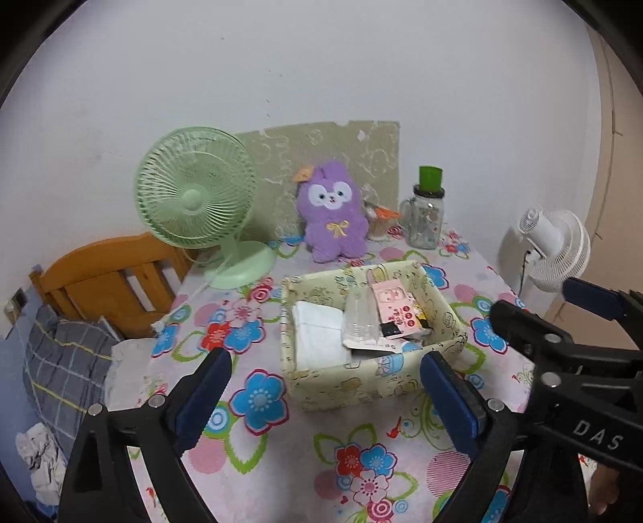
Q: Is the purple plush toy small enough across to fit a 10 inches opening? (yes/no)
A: yes
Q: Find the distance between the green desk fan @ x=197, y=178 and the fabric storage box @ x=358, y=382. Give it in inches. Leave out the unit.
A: 13.7
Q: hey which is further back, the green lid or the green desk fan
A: green lid
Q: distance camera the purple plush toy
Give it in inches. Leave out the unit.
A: 19.6
